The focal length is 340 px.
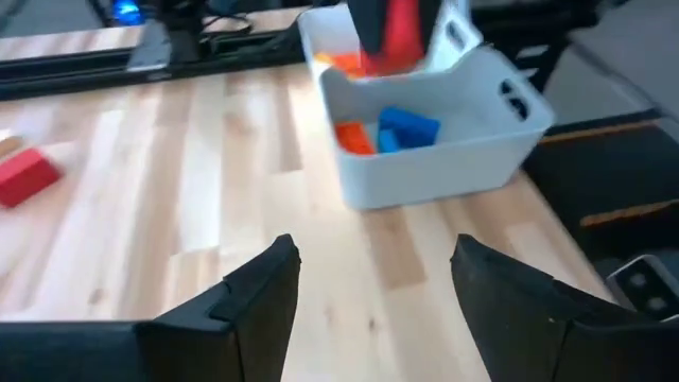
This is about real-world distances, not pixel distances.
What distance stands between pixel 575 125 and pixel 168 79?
1.696m

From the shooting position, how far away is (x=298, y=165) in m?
0.381

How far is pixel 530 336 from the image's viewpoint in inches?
2.66

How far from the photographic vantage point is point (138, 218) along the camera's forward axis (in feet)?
1.116

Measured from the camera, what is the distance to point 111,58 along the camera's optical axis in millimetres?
496

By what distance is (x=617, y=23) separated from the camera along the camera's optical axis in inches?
84.29

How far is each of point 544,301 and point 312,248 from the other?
0.261 m

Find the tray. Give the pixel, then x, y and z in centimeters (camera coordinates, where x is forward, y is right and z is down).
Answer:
(424,171), at (30.4, 7.3, -2.0)

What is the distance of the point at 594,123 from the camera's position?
5.097 ft

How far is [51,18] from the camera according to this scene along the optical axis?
257.8 centimetres

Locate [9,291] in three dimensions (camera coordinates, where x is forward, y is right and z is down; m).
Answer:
(0.294, -0.288, 0.084)

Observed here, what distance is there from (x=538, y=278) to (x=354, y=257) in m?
0.239

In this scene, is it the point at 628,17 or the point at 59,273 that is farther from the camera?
the point at 628,17

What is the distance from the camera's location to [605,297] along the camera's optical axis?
0.279 metres

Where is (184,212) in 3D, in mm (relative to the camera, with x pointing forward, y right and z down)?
(343, -159, 19)

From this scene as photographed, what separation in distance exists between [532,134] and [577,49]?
2221 mm

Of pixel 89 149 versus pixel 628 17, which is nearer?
pixel 89 149

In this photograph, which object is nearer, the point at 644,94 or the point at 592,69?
the point at 644,94
